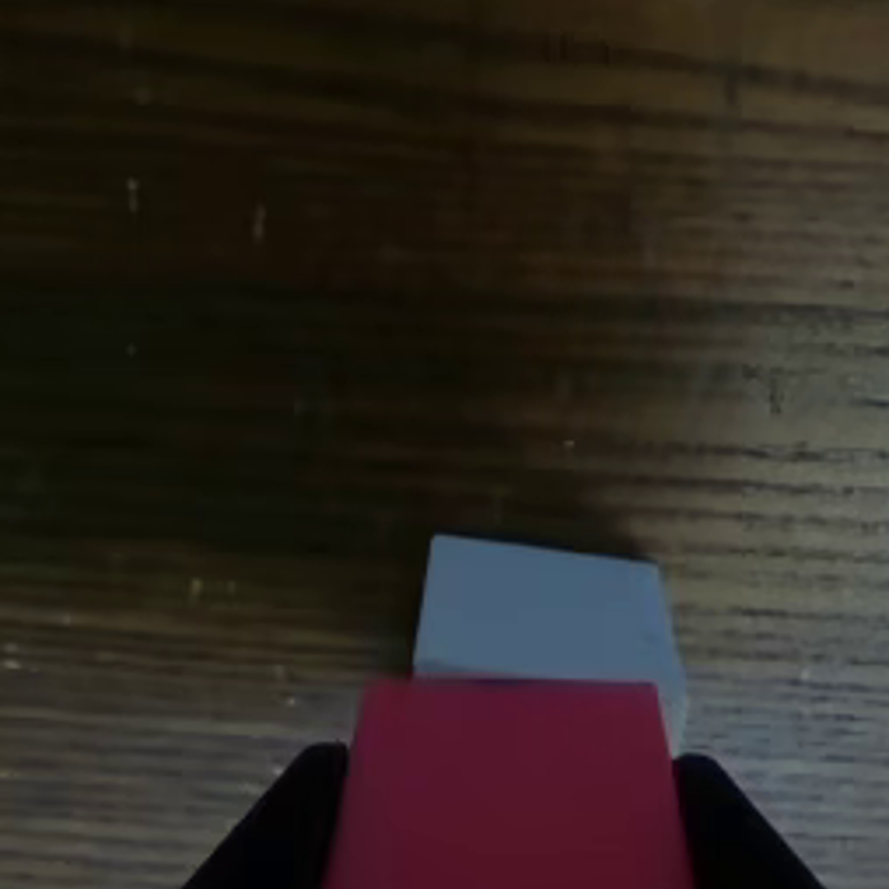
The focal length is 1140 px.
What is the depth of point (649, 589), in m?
0.12
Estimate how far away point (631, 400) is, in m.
0.12
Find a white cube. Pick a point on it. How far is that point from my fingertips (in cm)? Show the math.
Where the fingertips would meet: pixel (498, 820), depth ≈ 9.7 cm
White cube: pixel (547, 617), depth ≈ 11.5 cm
Forward = object depth - fingertip depth = 11.5 - 9.7 = 1.8 cm
Right of the fingertips ≈ 0.5 cm
Down from the fingertips ≈ -1.4 cm
Distance = √(forward² + right² + down²) = √(1.8² + 0.5² + (-1.4)²) = 2.3 cm
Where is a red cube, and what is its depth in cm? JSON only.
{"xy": [502, 820], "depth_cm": 8.0}
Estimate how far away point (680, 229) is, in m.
0.12
